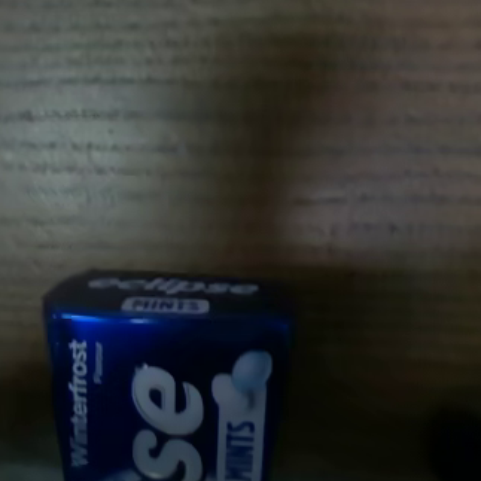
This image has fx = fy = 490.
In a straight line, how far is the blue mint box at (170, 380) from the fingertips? ~2.8 cm
